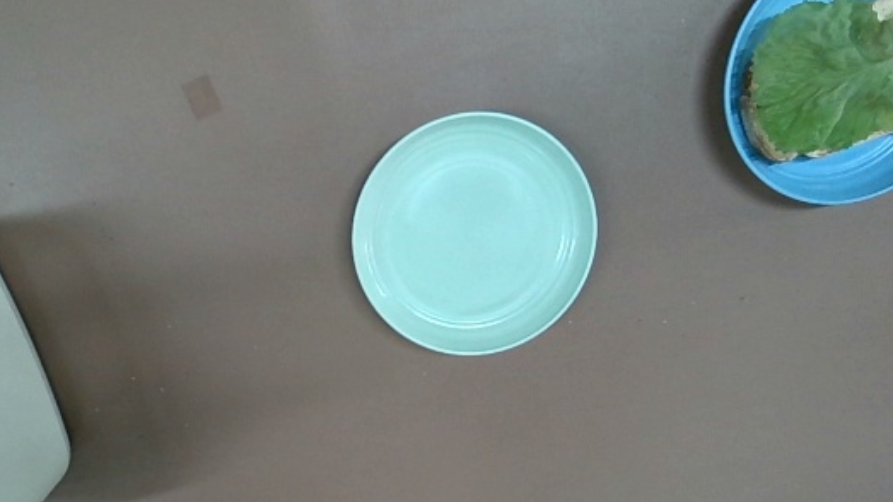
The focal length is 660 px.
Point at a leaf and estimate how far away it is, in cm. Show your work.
Pixel: (820, 89)
Opposite edges: (821, 2), (821, 154)
Size in pixels = 154 - 2 = 152 px
Real size ≈ 11.3 cm
Depth = focal length · real size / size in pixels = 660 · 11.3 / 152 = 49.1 cm
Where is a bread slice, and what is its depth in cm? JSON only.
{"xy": [760, 137], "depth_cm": 51.9}
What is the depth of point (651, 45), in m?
0.52
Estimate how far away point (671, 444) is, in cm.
61.0
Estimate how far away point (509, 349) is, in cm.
58.6
